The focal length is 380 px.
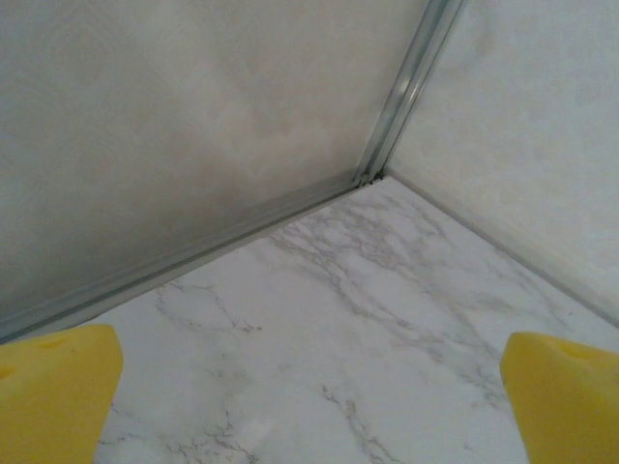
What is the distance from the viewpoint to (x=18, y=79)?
0.191 meters

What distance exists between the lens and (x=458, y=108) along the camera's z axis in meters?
0.488

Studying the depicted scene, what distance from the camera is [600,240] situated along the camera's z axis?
0.432 meters

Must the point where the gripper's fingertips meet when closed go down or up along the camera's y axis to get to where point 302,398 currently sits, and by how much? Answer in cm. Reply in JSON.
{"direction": "down", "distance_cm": 8.7}

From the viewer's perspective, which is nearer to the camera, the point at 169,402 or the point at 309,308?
the point at 169,402

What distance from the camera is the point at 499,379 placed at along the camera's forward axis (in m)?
0.322

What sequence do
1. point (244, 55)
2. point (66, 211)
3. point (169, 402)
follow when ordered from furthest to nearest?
point (244, 55), point (66, 211), point (169, 402)

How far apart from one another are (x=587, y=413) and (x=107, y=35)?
257 mm

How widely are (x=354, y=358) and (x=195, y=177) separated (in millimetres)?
202

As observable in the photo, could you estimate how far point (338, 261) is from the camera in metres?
0.380

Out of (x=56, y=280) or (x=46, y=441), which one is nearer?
(x=46, y=441)

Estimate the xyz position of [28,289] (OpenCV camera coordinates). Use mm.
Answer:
(-197, 42, 264)

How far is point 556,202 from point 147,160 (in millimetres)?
450

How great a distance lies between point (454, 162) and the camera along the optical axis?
517mm

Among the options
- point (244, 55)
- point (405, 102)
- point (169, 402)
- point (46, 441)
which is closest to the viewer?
point (46, 441)

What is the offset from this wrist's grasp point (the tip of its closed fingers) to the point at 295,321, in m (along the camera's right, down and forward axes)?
(-0.011, 0.044, 0.213)

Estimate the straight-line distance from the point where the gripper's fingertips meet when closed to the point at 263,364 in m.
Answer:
0.192

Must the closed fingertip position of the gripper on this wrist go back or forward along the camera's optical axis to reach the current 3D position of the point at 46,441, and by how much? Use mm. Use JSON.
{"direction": "back", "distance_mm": 23}

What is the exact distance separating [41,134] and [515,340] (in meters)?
0.252

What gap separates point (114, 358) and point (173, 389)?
0.547 feet

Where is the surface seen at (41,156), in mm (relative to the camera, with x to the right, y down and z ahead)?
(-158, -44, 222)

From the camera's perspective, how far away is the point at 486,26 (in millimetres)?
437

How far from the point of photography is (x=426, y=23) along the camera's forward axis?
44.5 centimetres

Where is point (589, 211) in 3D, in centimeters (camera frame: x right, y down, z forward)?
(32.3, -2.2, 43.0)

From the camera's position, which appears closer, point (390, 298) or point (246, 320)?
point (246, 320)

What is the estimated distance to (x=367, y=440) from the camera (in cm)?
25.1

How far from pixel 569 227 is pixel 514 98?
0.552ft
